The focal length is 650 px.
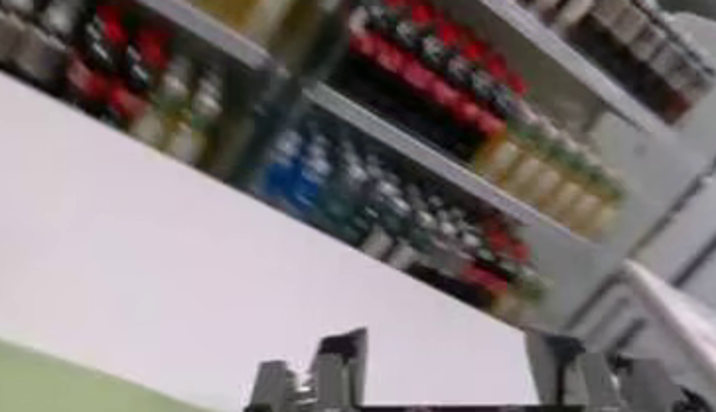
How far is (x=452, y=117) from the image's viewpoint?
1.415 metres

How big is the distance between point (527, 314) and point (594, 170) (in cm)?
42.2

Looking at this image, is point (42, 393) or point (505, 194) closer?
point (42, 393)

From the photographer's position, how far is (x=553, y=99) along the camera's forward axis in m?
1.818

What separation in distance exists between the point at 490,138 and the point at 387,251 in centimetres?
35.8

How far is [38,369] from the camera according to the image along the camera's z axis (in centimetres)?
33.6

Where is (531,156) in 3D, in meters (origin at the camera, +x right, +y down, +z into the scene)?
(0.409, -0.116, 1.499)

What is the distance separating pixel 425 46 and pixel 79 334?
42.76 inches

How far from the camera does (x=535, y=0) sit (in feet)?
4.437

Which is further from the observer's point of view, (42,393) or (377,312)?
(377,312)

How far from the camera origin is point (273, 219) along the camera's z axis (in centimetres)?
59.3

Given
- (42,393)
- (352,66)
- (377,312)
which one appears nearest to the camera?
(42,393)

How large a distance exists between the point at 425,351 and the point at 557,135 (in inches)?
41.17

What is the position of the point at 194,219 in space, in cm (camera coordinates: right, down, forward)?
(-12.6, 1.0, 52.0)

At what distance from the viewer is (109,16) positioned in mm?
1230

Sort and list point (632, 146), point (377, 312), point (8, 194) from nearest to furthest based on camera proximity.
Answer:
point (8, 194) < point (377, 312) < point (632, 146)

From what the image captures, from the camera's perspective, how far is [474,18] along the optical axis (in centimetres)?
160.7

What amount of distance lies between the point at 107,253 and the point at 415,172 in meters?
1.321

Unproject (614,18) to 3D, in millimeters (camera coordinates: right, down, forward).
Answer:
(574, -419, 1400)

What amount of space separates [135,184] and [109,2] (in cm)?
90.0

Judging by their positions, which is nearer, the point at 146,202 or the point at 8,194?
the point at 8,194

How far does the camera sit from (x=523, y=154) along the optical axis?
4.902 feet

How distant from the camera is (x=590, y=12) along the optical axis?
54.79 inches
